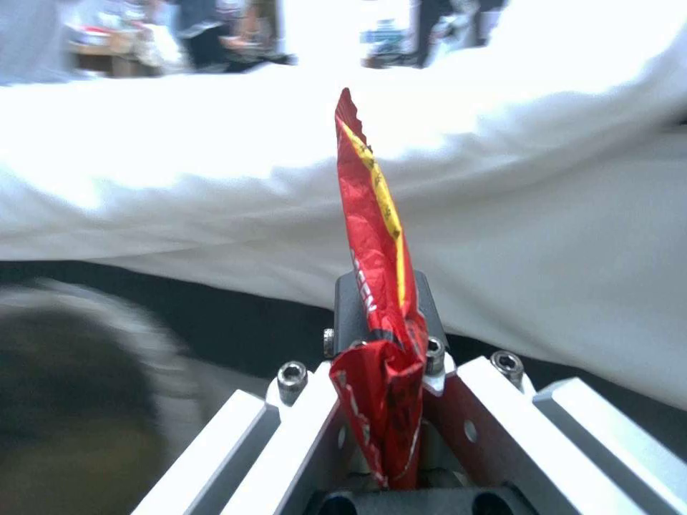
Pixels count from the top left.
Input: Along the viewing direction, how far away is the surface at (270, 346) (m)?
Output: 0.558 m
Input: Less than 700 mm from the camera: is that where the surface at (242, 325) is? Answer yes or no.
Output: yes
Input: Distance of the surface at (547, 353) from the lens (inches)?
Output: 13.8 in
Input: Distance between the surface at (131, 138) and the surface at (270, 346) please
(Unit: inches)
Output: 11.9 in
